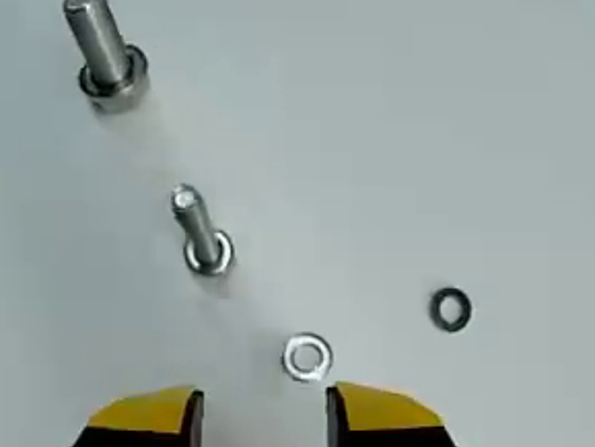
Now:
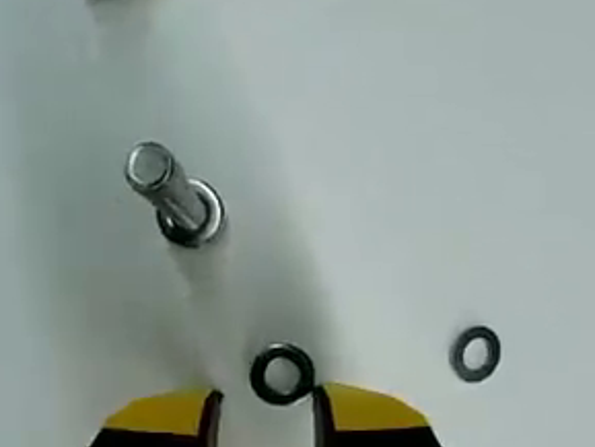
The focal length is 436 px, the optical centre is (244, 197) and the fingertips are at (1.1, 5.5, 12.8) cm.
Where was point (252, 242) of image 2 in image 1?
[259, 267]
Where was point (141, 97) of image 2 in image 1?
[148, 181]
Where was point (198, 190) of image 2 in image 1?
[208, 235]
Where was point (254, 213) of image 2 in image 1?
[257, 247]
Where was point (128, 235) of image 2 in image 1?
[159, 277]
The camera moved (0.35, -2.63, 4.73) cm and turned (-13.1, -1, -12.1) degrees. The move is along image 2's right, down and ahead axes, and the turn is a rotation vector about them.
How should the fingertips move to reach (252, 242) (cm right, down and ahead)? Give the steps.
Match in image 1: (259, 267)
Lens distortion: small
Corrected for the turn = (259, 267) rotated by (13.1, 1, 12.1) degrees = (262, 170)
Shift in y = 170 - 242 = -72 px
Pixels from centre = 170 - 197 = -27 px
Depth = (focal length · move down - pixels from centre · move ahead) / shift = (436 · (-2.63) - (-27) · 4.73) / (-72) = (-1146.68 - (-127.71)) / (-72) = -1018.97 / (-72) = 14.2 cm
Right of the camera = (x - centre x) · depth / focal length = (252 - 244) · 14.2 / 436 = 0.3 cm
Down from the camera = (y - centre y) · depth / focal length = (242 - 197) · 14.2 / 436 = 1.5 cm
Offset = (right, down, depth) - fingertips = (0.3, 1.5, 14.2) - (1.1, 5.5, 12.8) = (-0.8, -4.0, 1.4) cm
Is that point where the fingertips would close? no
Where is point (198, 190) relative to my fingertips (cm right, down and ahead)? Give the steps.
Match in image 1: (208, 235)
Lens distortion: small
Corrected for the turn = (208, 235) rotated by (13.1, 1, 12.1) degrees = (219, 128)
Shift in y = 128 - 190 = -62 px
Pixels from centre = 128 - 197 = -69 px
Depth = (focal length · move down - pixels from centre · move ahead) / shift = (436 · (-2.63) - (-69) · 4.73) / (-62) = (-1146.68 - (-326.37)) / (-62) = -820.31 / (-62) = 13.2 cm
Right of the camera = (x - centre x) · depth / focal length = (198 - 244) · 13.2 / 436 = -1.4 cm
Down from the camera = (y - centre y) · depth / focal length = (190 - 197) · 13.2 / 436 = -0.2 cm
Offset = (right, down, depth) - fingertips = (-1.4, -0.2, 13.2) - (1.1, 5.5, 12.8) = (-2.5, -5.7, 0.4) cm
Is that point where the fingertips would close? no
